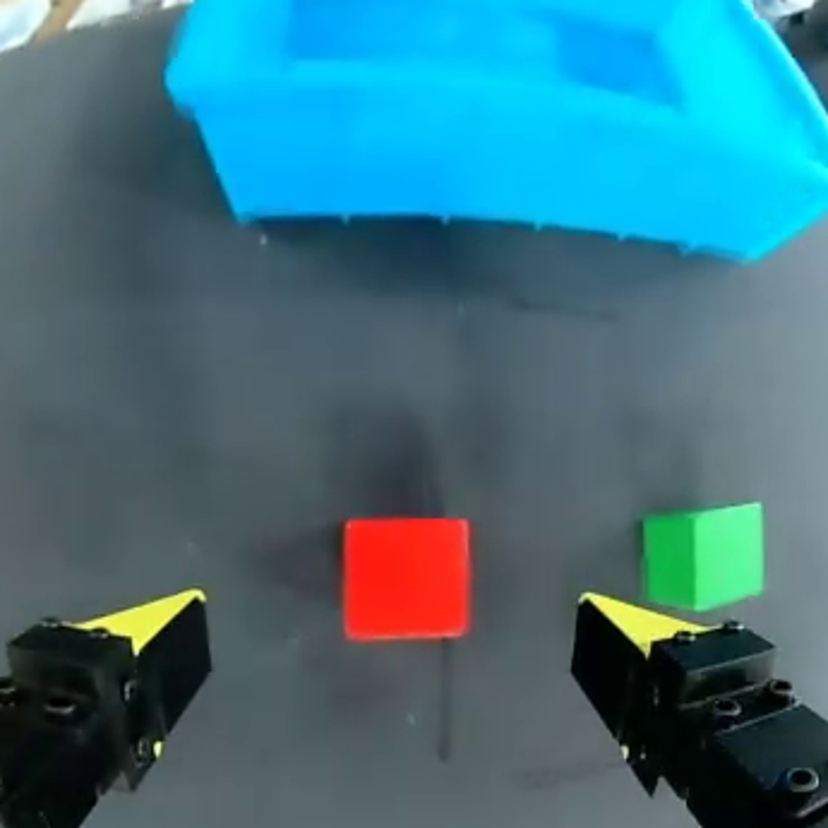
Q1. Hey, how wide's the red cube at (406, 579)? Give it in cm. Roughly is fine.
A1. ~3 centimeters

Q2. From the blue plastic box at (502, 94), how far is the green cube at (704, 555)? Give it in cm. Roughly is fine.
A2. ~14 centimeters

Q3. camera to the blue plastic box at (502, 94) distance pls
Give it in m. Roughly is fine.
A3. ~0.10 meters

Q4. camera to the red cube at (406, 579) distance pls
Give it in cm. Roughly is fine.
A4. ~12 centimeters

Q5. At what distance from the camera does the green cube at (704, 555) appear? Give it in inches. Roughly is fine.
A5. ~5 inches

